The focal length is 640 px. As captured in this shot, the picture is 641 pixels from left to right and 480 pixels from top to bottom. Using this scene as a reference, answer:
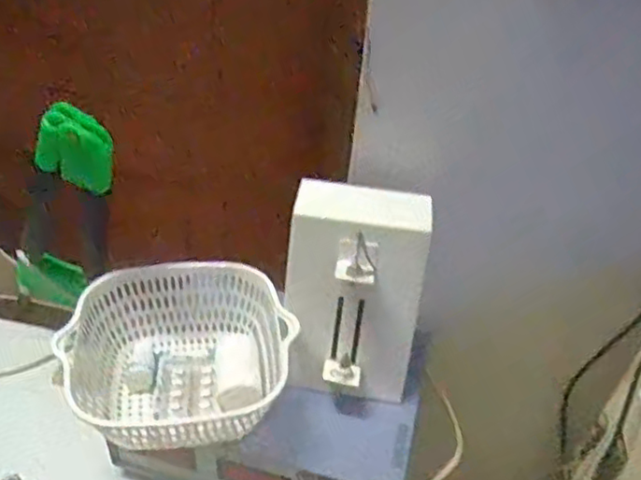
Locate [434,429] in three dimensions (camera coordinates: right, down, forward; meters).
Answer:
(0.151, 0.250, 0.846)

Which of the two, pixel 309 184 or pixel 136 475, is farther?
pixel 136 475

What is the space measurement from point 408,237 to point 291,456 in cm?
19.9

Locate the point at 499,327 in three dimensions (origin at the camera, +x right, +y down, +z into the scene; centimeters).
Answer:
(23.8, 11.6, 84.9)

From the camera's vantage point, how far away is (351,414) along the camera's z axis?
0.547m

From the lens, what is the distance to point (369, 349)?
1.775 ft

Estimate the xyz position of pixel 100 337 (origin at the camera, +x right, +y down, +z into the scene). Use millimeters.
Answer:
(-195, 87, 567)

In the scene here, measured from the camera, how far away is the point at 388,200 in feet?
1.711

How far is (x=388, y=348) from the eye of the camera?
1.759 feet

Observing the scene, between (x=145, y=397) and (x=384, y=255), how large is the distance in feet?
0.762

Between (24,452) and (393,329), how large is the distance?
36.8cm

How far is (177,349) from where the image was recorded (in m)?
0.574

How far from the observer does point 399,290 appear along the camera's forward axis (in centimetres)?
51.8

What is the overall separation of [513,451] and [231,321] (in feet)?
1.512

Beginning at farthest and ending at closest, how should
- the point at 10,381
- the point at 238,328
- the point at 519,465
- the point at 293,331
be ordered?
1. the point at 519,465
2. the point at 10,381
3. the point at 238,328
4. the point at 293,331

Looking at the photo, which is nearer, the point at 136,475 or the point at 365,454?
the point at 365,454

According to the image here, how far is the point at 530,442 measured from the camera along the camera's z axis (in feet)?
2.700

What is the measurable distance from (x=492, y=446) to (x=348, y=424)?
14.93 inches

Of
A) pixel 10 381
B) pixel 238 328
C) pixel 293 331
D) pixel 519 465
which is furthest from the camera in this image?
pixel 519 465

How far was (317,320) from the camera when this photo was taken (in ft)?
1.842

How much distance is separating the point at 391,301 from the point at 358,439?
0.389 feet

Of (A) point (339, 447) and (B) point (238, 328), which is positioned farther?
(B) point (238, 328)

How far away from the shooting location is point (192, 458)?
1.755 ft
